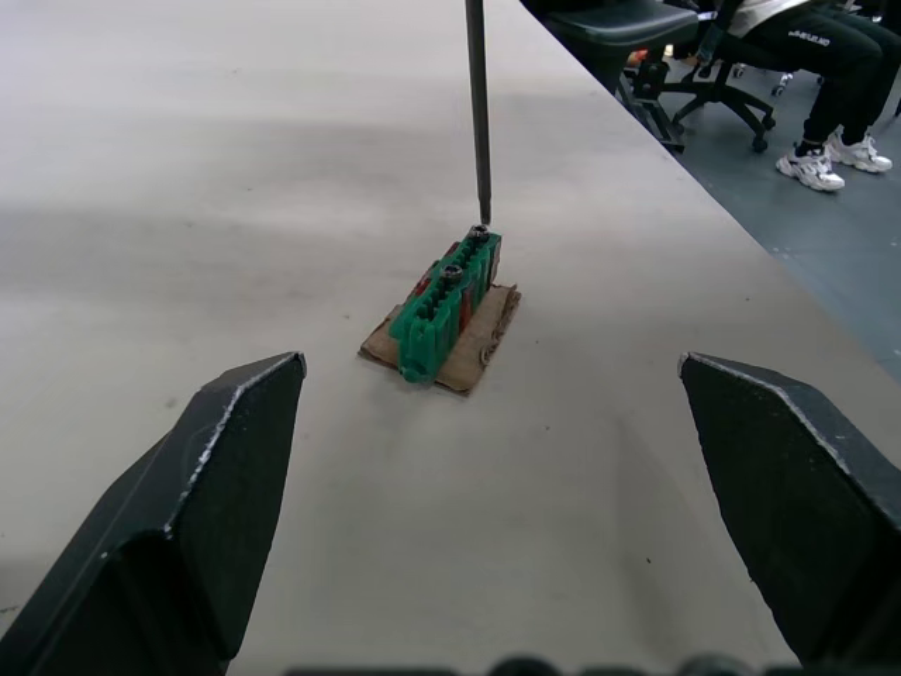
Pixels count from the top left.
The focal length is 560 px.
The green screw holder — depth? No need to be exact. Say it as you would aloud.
Five inches.

